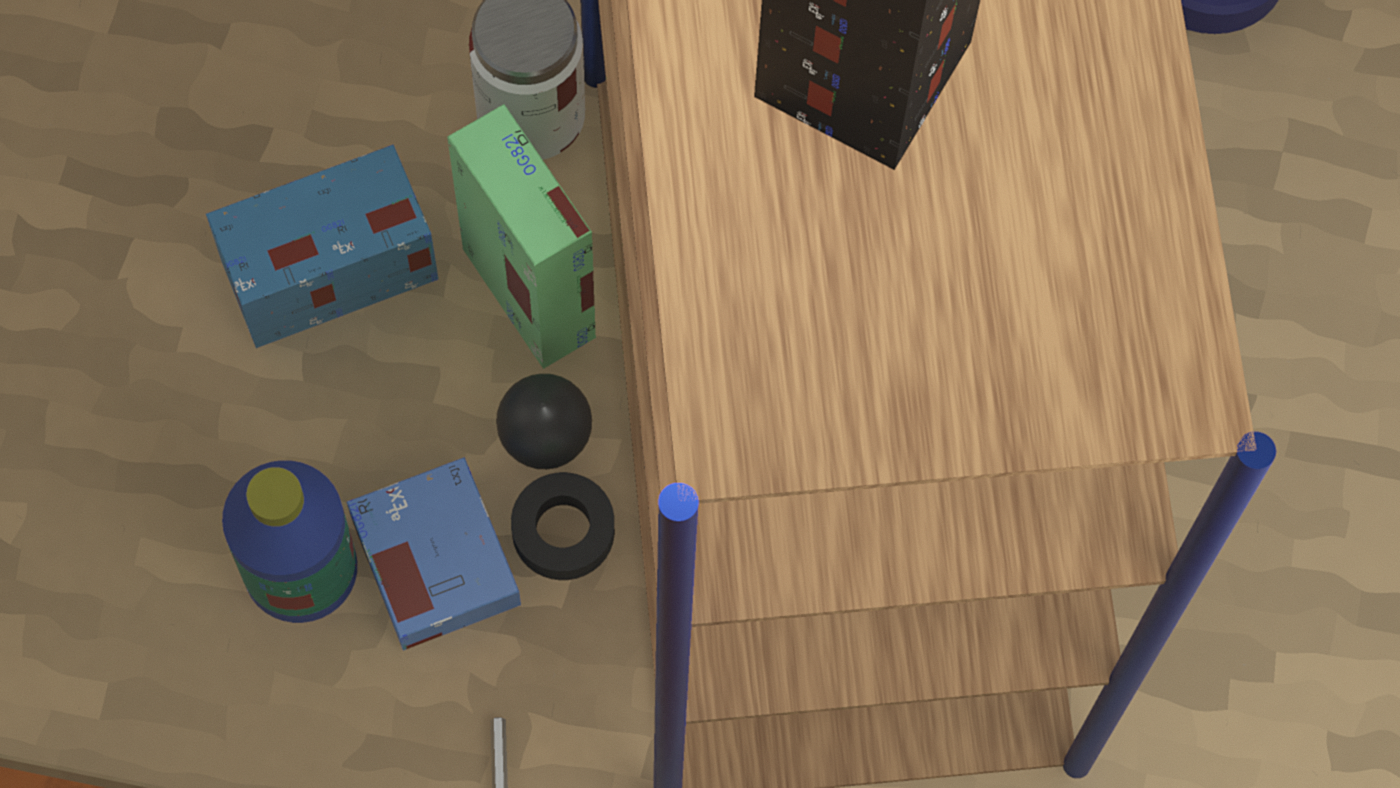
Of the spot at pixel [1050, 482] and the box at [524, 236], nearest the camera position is the spot at pixel [1050, 482].
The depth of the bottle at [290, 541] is 1.73 meters.
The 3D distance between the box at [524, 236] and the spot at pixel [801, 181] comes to 0.44 meters.
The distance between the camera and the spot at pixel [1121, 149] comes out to 1.33 meters.
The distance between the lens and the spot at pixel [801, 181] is 1.32 meters.
